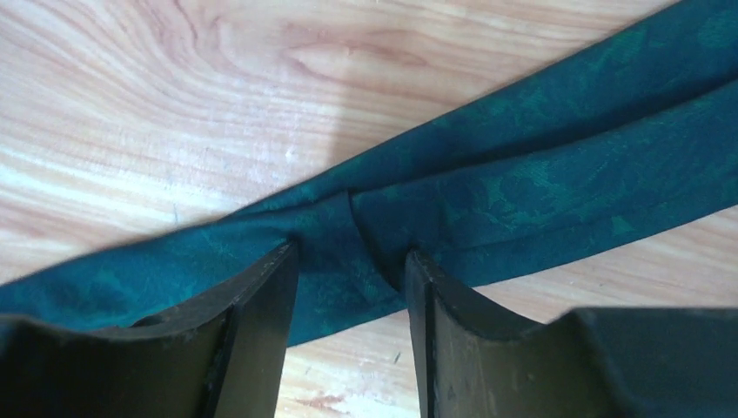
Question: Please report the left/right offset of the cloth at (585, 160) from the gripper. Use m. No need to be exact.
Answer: Close to 0.08 meters right.

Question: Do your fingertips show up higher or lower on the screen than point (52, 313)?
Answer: The fingertips are higher in the photo.

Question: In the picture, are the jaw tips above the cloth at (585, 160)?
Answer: No.

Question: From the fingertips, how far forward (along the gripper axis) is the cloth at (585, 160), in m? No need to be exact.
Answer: Around 0.01 meters to go.

